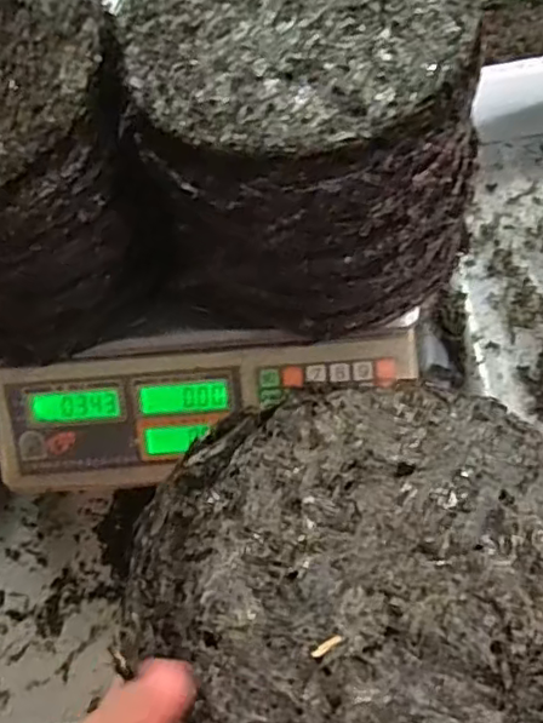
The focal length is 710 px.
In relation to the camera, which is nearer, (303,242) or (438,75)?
(438,75)

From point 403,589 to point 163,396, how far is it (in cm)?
28.5

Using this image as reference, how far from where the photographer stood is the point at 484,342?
61.6 centimetres

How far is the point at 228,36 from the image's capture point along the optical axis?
399 millimetres

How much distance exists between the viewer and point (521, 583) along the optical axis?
320mm

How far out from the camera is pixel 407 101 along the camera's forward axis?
0.359 m

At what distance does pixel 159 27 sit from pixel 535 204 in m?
0.421

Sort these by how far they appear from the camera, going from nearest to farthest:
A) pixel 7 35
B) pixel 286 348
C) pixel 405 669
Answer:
pixel 405 669, pixel 7 35, pixel 286 348

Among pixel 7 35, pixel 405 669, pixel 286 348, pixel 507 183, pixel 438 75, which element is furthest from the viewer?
pixel 507 183

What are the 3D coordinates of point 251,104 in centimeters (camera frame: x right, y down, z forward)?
(-1.0, -13.7, 37.6)

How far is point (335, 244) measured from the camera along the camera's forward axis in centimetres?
40.9

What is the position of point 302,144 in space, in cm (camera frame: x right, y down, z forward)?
(1.6, -11.1, 35.9)

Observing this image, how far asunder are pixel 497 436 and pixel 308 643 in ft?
0.440

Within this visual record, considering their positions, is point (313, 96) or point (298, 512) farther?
point (313, 96)

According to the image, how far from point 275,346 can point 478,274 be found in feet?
0.753

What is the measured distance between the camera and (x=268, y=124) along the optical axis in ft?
1.207

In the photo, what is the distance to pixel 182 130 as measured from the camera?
377 millimetres

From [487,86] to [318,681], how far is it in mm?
556

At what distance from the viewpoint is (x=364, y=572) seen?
0.322 m

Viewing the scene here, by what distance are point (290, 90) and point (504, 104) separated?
1.211 feet

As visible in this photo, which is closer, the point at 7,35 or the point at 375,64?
the point at 375,64

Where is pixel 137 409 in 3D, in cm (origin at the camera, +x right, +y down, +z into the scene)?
(-10.3, 3.7, 55.5)

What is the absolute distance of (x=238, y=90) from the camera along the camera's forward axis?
38.1 cm
